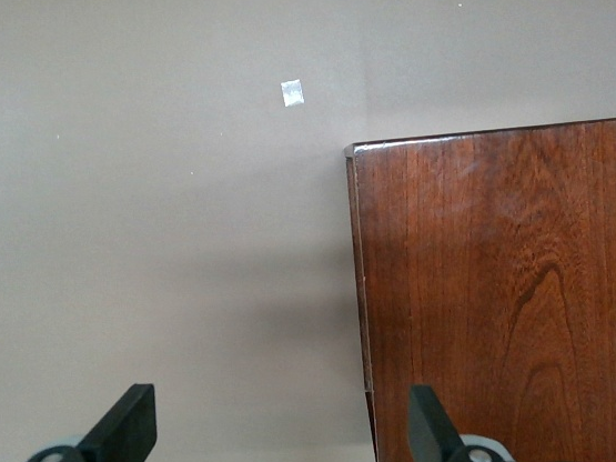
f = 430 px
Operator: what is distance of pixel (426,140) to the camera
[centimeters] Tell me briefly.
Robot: About 34.2 cm from the camera.
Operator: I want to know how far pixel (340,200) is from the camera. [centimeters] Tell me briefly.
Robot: It's about 56.1 cm away.
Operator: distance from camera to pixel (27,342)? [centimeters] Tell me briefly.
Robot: The camera is 61.3 cm from pixel (27,342).
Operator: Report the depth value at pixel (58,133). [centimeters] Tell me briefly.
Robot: I'd say 56.0 cm.
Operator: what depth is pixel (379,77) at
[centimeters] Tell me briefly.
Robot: I'd estimate 53.3 cm.
